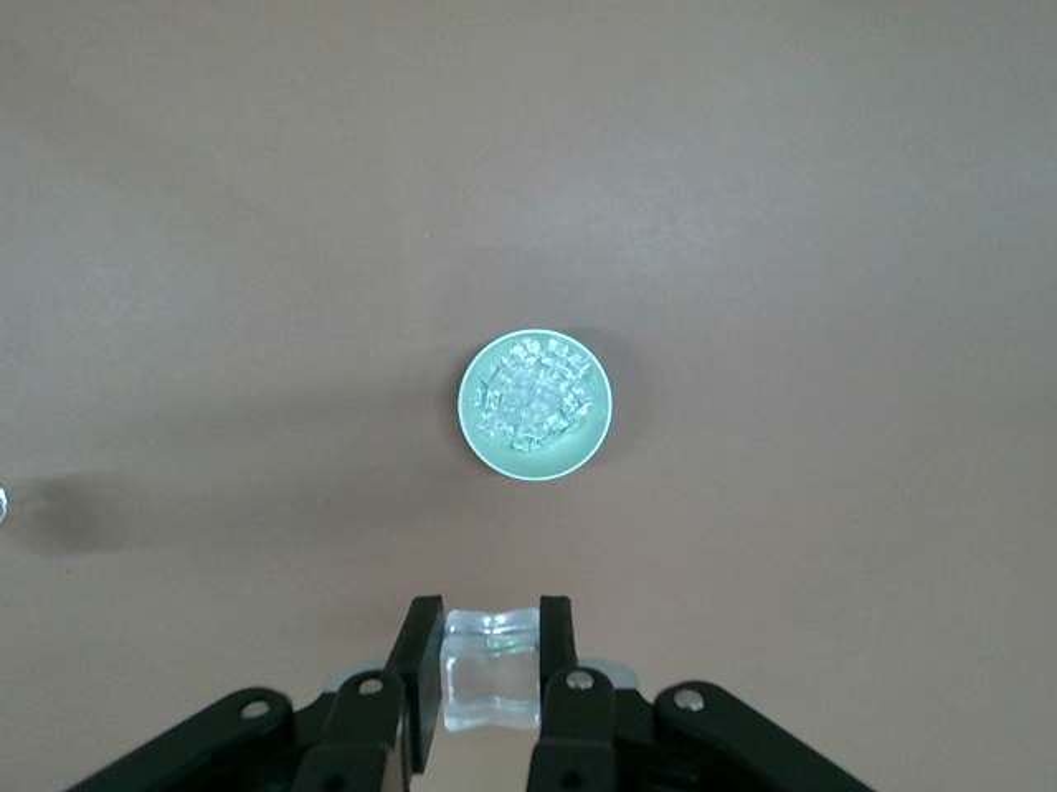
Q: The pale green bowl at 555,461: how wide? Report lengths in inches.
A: roughly 5.4in
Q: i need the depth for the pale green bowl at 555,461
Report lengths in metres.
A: The camera is 0.584m from the pale green bowl at 555,461.
